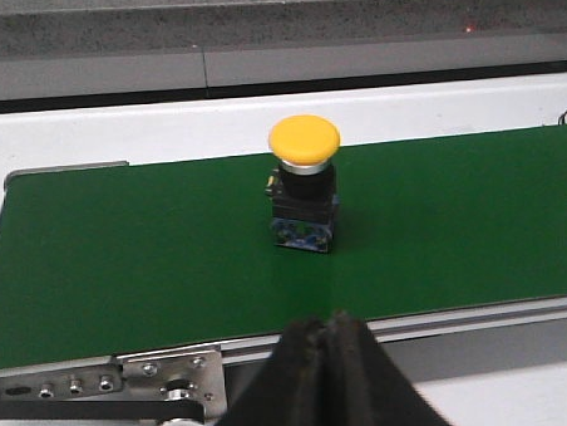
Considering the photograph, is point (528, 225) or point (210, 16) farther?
point (210, 16)

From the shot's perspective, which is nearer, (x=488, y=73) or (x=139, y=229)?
(x=139, y=229)

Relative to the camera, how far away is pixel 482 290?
0.337 metres

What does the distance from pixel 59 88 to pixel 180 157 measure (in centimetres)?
14.0

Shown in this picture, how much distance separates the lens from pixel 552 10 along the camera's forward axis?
564 mm

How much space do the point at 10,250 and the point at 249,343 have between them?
6.05 inches

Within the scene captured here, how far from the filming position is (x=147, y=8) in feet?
1.716

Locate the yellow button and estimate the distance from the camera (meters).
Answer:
(304, 185), 0.323 meters

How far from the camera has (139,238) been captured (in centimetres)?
37.3

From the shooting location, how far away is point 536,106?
580 mm

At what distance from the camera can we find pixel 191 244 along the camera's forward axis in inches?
14.49

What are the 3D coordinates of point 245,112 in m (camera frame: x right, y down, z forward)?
(-0.036, -0.094, 0.580)

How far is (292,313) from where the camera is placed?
1.083 ft

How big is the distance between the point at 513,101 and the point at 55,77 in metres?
0.426

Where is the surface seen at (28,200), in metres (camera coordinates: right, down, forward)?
(-0.158, -0.008, 0.398)

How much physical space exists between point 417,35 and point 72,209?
1.148ft

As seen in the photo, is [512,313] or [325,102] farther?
[325,102]

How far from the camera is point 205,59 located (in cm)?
57.4
